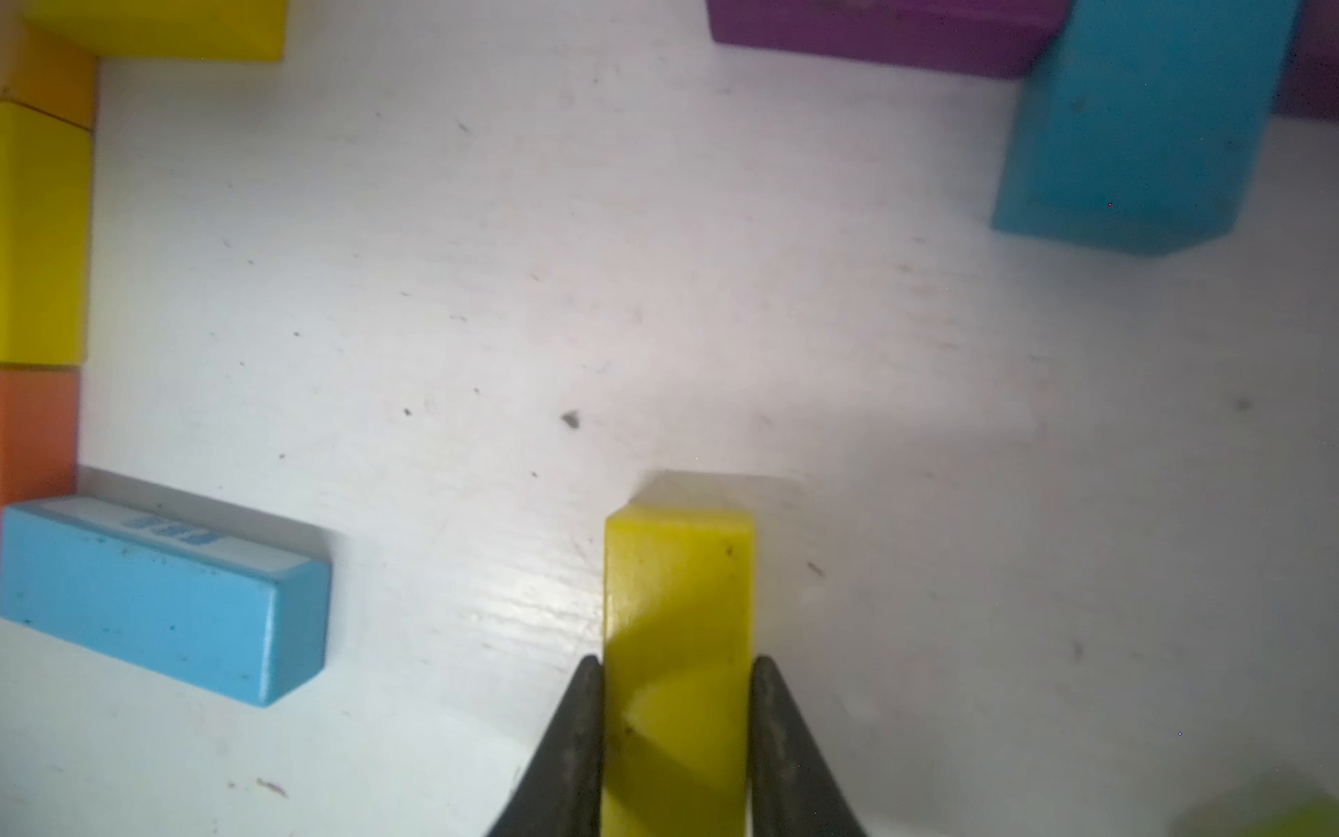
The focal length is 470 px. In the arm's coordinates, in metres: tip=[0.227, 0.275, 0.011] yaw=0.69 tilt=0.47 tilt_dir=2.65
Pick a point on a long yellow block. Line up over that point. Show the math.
Long yellow block: at (676, 553)
Going straight down, the gripper lands at: (674, 683)
Gap right in the image ≈ 0.002 m
Gap up in the image ≈ 0.028 m
Image right, in the arm's axes = (cos(yaw), sin(yaw)) = (cos(0.69), sin(0.69)) = (0.771, 0.637)
Image up, in the arm's axes = (-sin(yaw), cos(yaw)) = (-0.637, 0.771)
Move = gap right × image right + gap up × image up = 0.002 × (0.771, 0.637) + 0.028 × (-0.637, 0.771) = (-0.016, 0.023) m
Target = tip + move = (0.227, 0.275) + (-0.016, 0.023) = (0.211, 0.298) m
Distance to move = √((-0.016)² + 0.023²) = 0.028 m
Lined up before the move (within 0.02 m)? 0.028 ≥ 0.02, so no
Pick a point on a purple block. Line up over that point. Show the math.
Purple block: at (959, 36)
Going straight down, the gripper lands at: (674, 683)
Gap right in the image ≈ 0.050 m
Gap up in the image ≈ 0.112 m
Image right, in the arm's axes = (cos(yaw), sin(yaw)) = (cos(0.69), sin(0.69)) = (0.771, 0.637)
Image up, in the arm's axes = (-sin(yaw), cos(yaw)) = (-0.637, 0.771)
Move = gap right × image right + gap up × image up = 0.050 × (0.771, 0.637) + 0.112 × (-0.637, 0.771) = (-0.033, 0.118) m
Target = tip + move = (0.227, 0.275) + (-0.033, 0.118) = (0.194, 0.393) m
Distance to move = √((-0.033)² + 0.118²) = 0.123 m
Lined up before the move (within 0.02 m)? 0.123 ≥ 0.02, so no
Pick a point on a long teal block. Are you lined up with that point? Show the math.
Long teal block: at (192, 602)
Going straight down, the gripper lands at: (674, 683)
Gap right in the image ≈ -0.111 m
Gap up in the image ≈ 0.010 m
Image right, in the arm's axes = (cos(yaw), sin(yaw)) = (cos(0.69), sin(0.69)) = (0.771, 0.637)
Image up, in the arm's axes = (-sin(yaw), cos(yaw)) = (-0.637, 0.771)
Move = gap right × image right + gap up × image up = -0.111 × (0.771, 0.637) + 0.010 × (-0.637, 0.771) = (-0.092, -0.063) m
Target = tip + move = (0.227, 0.275) + (-0.092, -0.063) = (0.135, 0.212) m
Distance to move = √((-0.092)² + (-0.063)²) = 0.112 m
Lined up (within 0.02 m)? 0.112 ≥ 0.02, so no
